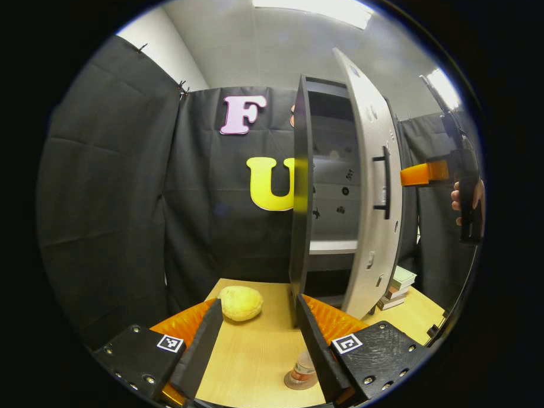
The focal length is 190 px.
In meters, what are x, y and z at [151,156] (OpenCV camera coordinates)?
(-0.683, -0.318, 0.894)

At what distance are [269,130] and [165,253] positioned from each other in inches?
40.78

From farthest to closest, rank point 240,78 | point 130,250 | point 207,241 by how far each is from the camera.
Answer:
point 240,78, point 207,241, point 130,250

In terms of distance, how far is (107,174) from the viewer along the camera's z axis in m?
0.59

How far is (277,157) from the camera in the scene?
100.3 cm

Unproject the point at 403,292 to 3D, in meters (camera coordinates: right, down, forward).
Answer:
(0.583, 0.426, 0.584)

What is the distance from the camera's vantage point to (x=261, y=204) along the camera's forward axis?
97.6cm

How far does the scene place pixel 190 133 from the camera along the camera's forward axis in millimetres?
1005

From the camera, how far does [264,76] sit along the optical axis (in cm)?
189.2

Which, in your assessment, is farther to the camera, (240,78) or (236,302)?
(240,78)

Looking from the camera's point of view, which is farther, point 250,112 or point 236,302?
point 250,112

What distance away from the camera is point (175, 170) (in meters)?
0.98

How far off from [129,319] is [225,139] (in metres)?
1.27

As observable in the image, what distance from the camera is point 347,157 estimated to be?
81.3 centimetres

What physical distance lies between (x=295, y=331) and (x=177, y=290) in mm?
840

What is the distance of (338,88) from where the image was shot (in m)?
0.56

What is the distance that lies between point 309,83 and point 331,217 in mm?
634

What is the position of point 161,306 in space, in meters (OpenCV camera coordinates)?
(-0.681, 0.732, 0.863)

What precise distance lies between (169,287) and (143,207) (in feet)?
2.00

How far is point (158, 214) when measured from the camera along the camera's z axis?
966 mm

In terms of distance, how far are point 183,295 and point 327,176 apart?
45.20 inches

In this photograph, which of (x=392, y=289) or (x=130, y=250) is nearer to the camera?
(x=392, y=289)

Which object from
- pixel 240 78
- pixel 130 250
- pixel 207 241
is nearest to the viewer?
pixel 130 250
